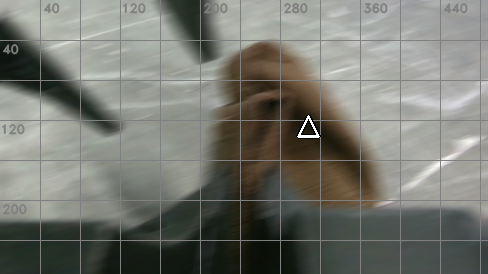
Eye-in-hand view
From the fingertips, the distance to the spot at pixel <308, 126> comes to 69 millimetres.
